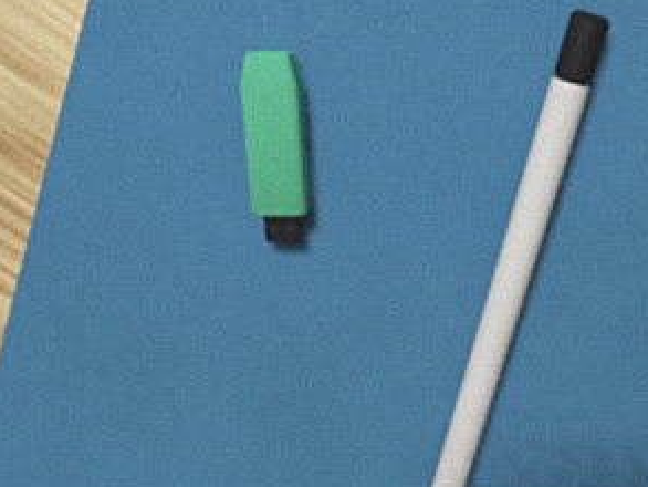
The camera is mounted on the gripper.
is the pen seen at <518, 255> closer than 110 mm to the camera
No.
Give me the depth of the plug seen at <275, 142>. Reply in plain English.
The plug seen at <275, 142> sits 168 mm from the camera.
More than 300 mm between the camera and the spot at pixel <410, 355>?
No.
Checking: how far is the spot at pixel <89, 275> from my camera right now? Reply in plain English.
The spot at pixel <89, 275> is at a depth of 196 mm.
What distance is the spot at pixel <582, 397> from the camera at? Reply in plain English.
Seen from the camera, the spot at pixel <582, 397> lies at a depth of 182 mm.
